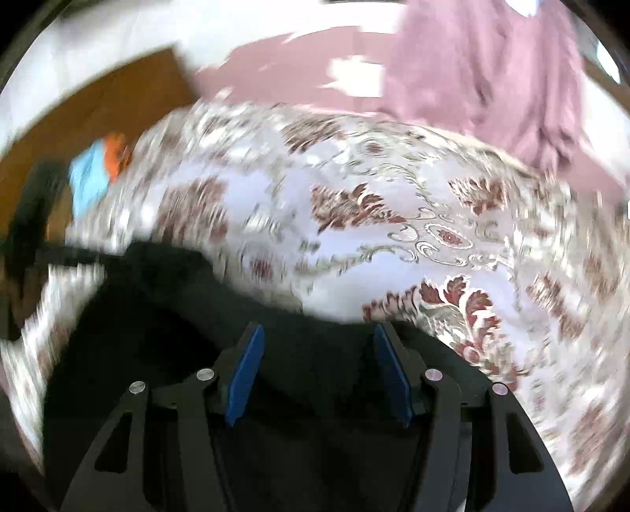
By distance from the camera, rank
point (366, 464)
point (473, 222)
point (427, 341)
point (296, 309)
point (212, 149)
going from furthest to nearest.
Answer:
point (212, 149), point (473, 222), point (296, 309), point (427, 341), point (366, 464)

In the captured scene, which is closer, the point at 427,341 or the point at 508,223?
the point at 427,341

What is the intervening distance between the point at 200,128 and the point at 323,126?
564 millimetres

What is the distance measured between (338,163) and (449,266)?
0.356 metres

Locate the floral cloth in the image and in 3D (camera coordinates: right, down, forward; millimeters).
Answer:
(393,243), at (100, -29, 305)

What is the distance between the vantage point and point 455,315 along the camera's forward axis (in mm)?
213

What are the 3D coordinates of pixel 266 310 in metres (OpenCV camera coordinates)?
(-0.052, 0.045, 0.244)

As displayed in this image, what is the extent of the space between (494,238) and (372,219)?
0.698 feet

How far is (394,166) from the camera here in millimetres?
484

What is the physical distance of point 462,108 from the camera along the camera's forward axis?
1.735 feet

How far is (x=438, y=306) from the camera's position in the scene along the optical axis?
22.3cm

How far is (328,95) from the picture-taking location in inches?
30.60

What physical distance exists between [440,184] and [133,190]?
3.033ft

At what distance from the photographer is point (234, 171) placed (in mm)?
434

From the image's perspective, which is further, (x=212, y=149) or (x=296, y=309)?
(x=212, y=149)

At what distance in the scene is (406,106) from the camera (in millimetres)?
640

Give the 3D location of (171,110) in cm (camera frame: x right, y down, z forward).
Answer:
(-76.6, -81.9, 90.3)

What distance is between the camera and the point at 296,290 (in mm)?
314
